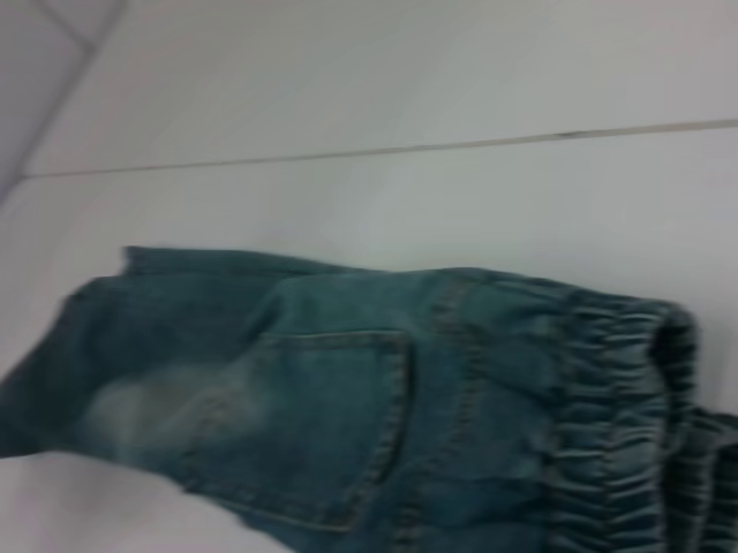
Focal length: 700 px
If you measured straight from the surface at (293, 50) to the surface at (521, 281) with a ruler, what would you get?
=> approximately 40.2 cm
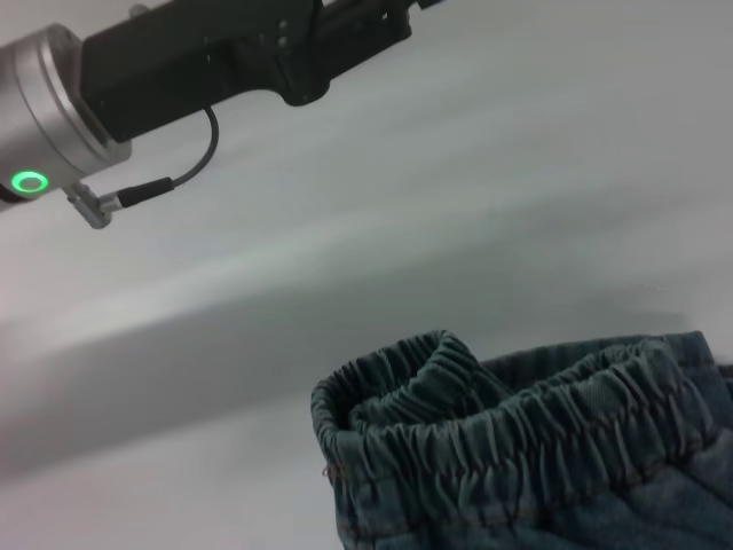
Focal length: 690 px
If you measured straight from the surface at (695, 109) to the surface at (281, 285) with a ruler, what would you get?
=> approximately 26.1 cm
